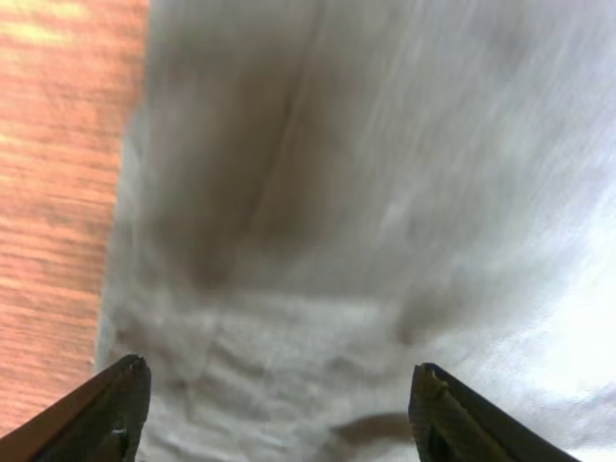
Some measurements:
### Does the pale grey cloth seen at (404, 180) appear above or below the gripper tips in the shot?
Above.

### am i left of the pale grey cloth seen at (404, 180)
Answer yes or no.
Yes.

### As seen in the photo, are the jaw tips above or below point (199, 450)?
Above.

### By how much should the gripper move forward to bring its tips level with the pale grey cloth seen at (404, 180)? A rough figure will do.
0.02m.

